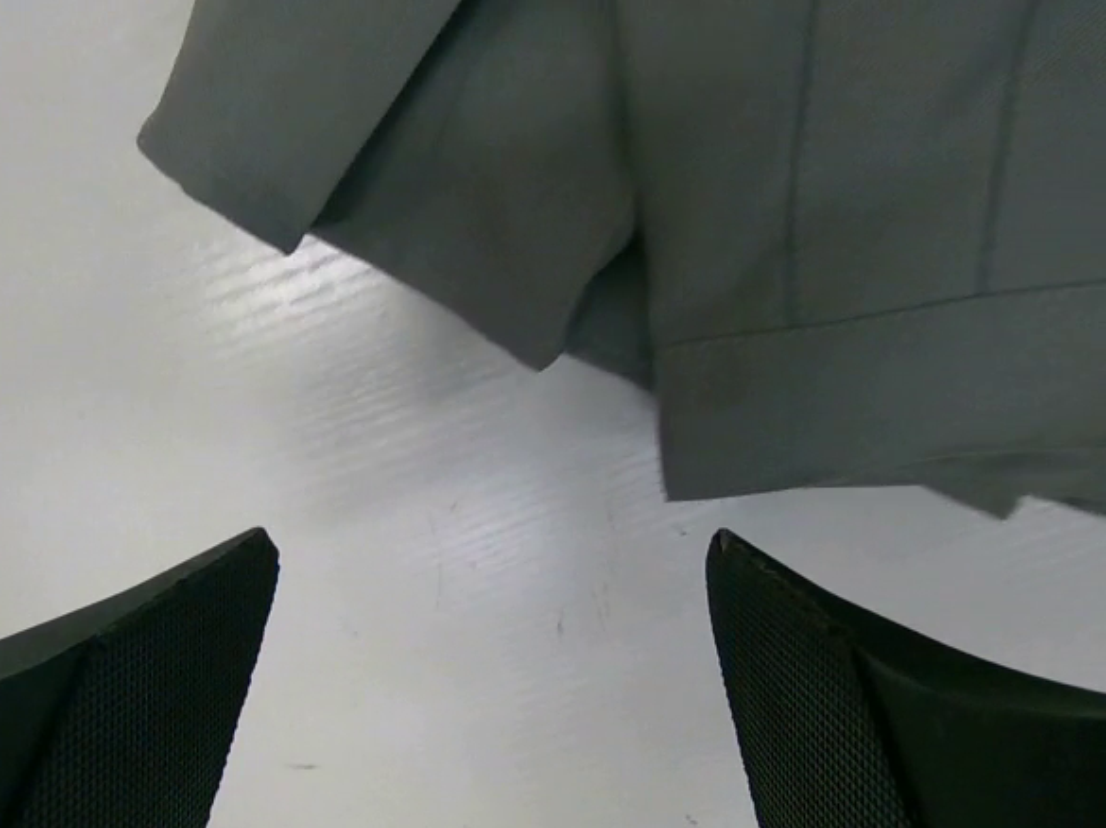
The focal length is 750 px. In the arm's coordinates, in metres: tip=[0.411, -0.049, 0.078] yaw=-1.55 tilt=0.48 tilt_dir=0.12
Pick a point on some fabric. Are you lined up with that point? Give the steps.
Fabric: at (821, 218)
Spot straight below the gripper: (509, 422)
Offset right in the picture ≈ 0.071 m
Offset up in the picture ≈ 0.059 m
Picture right, in the arm's axes = (cos(yaw), sin(yaw)) = (cos(-1.55), sin(-1.55)) = (0.021, -1.000)
Picture up, in the arm's axes = (-sin(yaw), cos(yaw)) = (1.000, 0.021)
Move = offset right · picture right + offset up · picture up = 0.071 · (0.021, -1.000) + 0.059 · (1.000, 0.021) = (0.060, -0.070) m
Goal = tip + move = (0.411, -0.049) + (0.060, -0.070) = (0.471, -0.119) m
Length of the move = √(0.060² + (-0.070)²) = 0.092 m
Lined up (within 0.02 m)? 0.092 ≥ 0.02, so no
